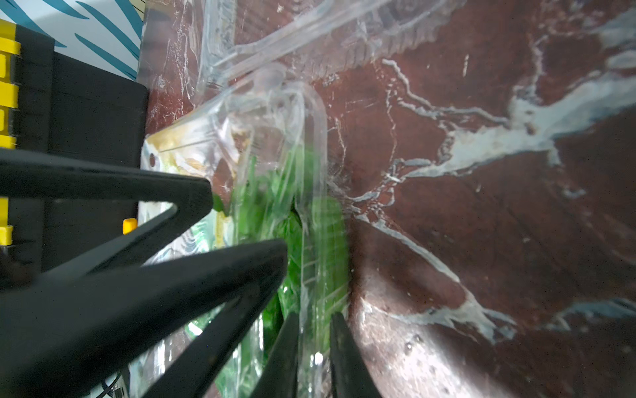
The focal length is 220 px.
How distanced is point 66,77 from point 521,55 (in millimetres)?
459

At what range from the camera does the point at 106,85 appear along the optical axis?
0.324 meters

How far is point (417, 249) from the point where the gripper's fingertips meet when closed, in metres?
0.057

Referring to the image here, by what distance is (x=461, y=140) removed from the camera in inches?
3.79

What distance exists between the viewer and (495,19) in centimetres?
9.0

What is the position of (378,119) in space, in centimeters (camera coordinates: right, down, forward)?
(3.6, -3.8, 12.0)

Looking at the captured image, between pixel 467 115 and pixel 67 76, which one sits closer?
pixel 467 115

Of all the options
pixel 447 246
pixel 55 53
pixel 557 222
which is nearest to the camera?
pixel 557 222

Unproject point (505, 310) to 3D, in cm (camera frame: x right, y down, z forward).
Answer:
(7.5, 4.1, 8.6)

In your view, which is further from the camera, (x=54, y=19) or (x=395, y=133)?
(x=54, y=19)

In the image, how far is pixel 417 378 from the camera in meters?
0.104

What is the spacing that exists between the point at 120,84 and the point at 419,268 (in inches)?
17.76

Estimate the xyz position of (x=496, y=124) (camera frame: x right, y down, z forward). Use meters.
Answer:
(0.074, -0.026, 0.089)

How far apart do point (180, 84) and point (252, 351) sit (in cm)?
30.4

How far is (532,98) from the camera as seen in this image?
0.272 feet

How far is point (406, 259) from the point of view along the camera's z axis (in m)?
0.109

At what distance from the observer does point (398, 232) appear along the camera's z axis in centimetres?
11.2

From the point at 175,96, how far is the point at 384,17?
0.286 m

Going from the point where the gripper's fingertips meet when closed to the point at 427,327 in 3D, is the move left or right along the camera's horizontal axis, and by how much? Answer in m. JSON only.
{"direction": "right", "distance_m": 0.052}

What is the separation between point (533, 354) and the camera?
81 millimetres

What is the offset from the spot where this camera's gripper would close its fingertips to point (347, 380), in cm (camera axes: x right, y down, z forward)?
(0.9, -0.4, -3.5)

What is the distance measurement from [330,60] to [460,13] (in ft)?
0.226

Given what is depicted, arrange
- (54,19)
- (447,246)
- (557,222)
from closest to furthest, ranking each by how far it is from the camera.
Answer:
(557,222), (447,246), (54,19)

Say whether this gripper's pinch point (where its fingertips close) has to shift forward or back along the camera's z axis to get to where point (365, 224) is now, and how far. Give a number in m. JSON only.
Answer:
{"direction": "forward", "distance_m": 0.028}

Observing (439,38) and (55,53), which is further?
(55,53)

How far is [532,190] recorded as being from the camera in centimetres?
8.2

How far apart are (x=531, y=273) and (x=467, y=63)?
8.2 cm
